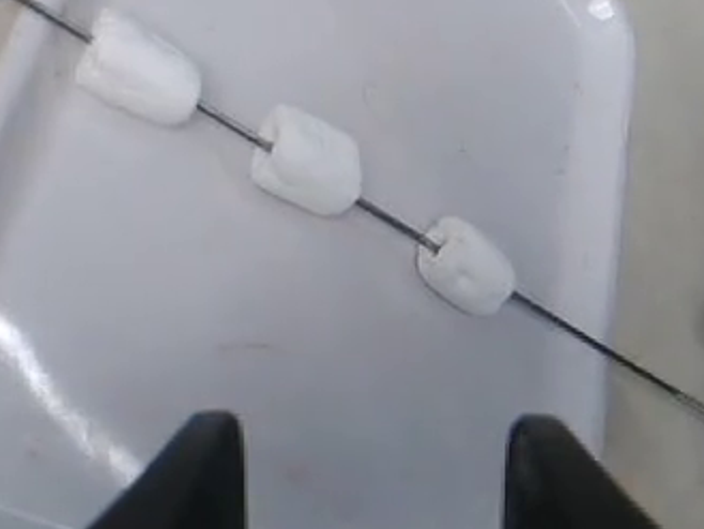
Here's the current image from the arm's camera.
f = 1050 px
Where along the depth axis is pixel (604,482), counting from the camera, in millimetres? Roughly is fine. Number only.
98

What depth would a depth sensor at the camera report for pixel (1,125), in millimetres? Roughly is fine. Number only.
229

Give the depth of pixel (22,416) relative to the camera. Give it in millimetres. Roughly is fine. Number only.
221

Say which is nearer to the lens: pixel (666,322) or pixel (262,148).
pixel (262,148)

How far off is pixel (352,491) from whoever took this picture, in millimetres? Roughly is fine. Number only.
265

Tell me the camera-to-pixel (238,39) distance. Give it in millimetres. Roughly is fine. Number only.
281

